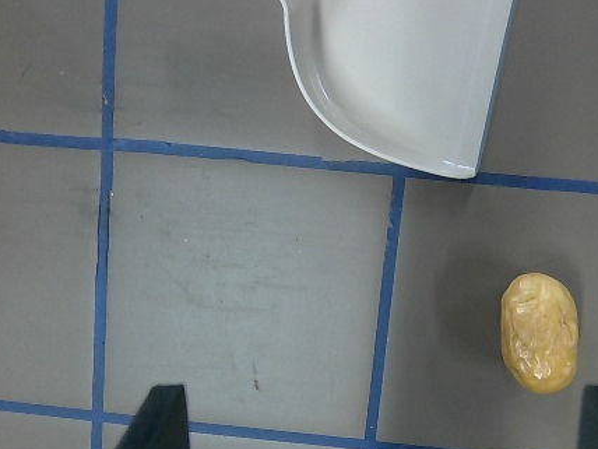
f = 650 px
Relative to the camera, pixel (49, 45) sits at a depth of 0.53 meters.
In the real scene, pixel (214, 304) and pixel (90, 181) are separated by 0.14 meters, point to point.
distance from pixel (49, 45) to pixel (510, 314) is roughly 0.42 meters
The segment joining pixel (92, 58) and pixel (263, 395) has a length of 0.30 meters.
